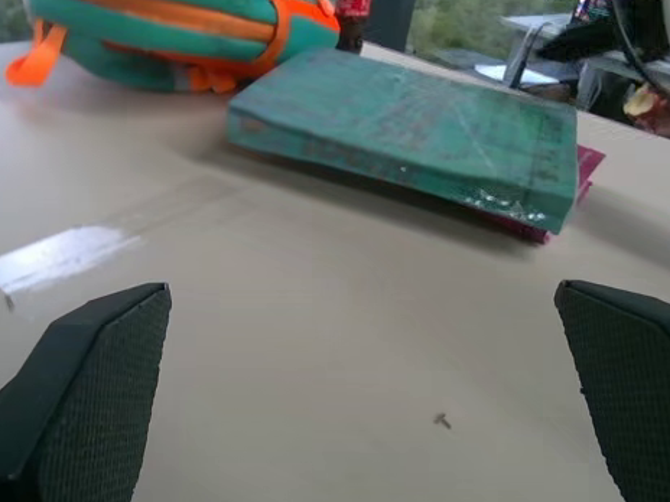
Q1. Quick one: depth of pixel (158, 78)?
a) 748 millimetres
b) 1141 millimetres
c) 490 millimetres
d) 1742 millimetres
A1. c) 490 millimetres

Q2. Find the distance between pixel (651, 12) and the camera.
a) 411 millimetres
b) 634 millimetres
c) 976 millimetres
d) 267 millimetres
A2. a) 411 millimetres

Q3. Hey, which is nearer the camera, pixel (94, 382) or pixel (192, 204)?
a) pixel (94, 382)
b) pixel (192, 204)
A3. a) pixel (94, 382)

